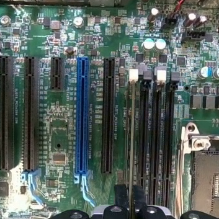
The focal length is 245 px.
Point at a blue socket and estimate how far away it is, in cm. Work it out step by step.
Location: (82, 114)
Opposite edges: (81, 174), (83, 57)
Span in pixels = √((83 − 81)² + (174 − 57)²) = 117 px
True span ≈ 8.9 cm
Distance from the camera = focal length × true span ÷ span in pixels = 245 × 8.9 ÷ 117 = 18.6 cm
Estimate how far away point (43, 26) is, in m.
0.192
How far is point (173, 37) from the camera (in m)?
0.193
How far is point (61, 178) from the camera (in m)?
0.198
